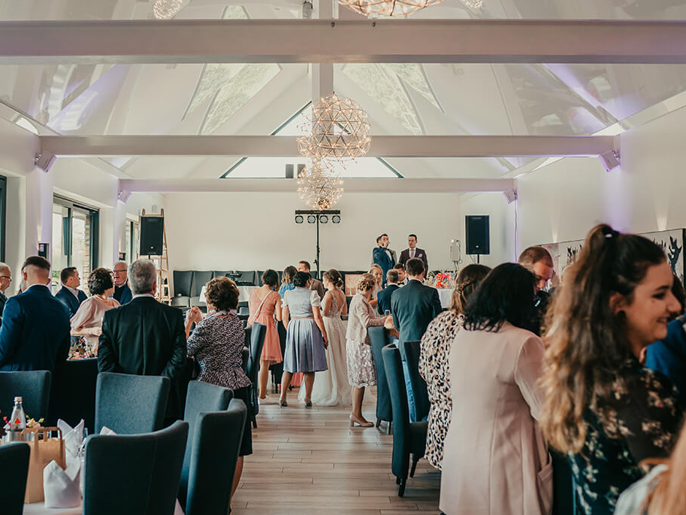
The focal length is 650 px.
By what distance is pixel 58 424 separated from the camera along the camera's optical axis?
9.05ft

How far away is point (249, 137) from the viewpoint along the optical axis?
923 centimetres

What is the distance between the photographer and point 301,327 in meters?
7.46

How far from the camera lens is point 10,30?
479cm

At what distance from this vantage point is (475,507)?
2.36 m

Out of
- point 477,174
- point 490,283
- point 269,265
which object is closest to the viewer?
point 490,283

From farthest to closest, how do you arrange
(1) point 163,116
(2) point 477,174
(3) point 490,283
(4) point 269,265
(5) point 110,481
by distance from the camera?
(4) point 269,265 > (2) point 477,174 > (1) point 163,116 > (3) point 490,283 > (5) point 110,481

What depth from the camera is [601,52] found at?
5.12 metres

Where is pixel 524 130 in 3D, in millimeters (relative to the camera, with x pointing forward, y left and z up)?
(10358, -2821, 1990)

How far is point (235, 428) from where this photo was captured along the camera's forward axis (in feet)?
8.21

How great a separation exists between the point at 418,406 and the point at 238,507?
4.77ft

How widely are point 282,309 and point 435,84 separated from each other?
18.5 feet

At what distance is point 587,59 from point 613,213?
14.4 ft

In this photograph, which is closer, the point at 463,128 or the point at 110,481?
the point at 110,481

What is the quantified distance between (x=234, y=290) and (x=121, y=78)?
213 inches

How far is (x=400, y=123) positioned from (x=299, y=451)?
455 inches

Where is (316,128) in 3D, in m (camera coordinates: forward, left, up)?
(7.98, 0.33, 1.59)

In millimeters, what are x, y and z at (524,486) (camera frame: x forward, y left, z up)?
(2332, -639, -809)

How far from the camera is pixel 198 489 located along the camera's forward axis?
245cm

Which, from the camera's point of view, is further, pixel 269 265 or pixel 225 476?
pixel 269 265

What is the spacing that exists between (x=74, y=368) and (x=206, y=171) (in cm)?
1292

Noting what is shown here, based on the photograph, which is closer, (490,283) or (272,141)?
(490,283)

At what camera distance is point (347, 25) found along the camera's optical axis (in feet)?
16.6
